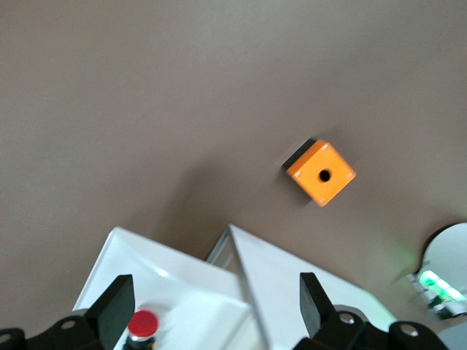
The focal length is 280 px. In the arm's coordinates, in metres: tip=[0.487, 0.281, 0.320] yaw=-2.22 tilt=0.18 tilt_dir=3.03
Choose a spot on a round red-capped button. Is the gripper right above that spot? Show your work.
Round red-capped button: pixel (143, 324)
Spot straight below the gripper: (208, 160)
Gap right in the picture ≈ -0.086 m
Gap up in the picture ≈ -0.164 m
Picture right, in the arm's axes = (cos(yaw), sin(yaw)) = (cos(-2.22), sin(-2.22)) = (-0.605, -0.797)
Picture up, in the arm's axes = (-sin(yaw), cos(yaw)) = (0.797, -0.605)
Move = gap right × picture right + gap up × picture up = -0.086 × (-0.605, -0.797) + (-0.164) × (0.797, -0.605) = (-0.079, 0.168) m
Target = tip + move = (0.487, 0.281) + (-0.079, 0.168) = (0.408, 0.449) m
Length of the move = √((-0.079)² + 0.168²) = 0.186 m
Lined up (within 0.02 m)? 0.186 ≥ 0.02, so no
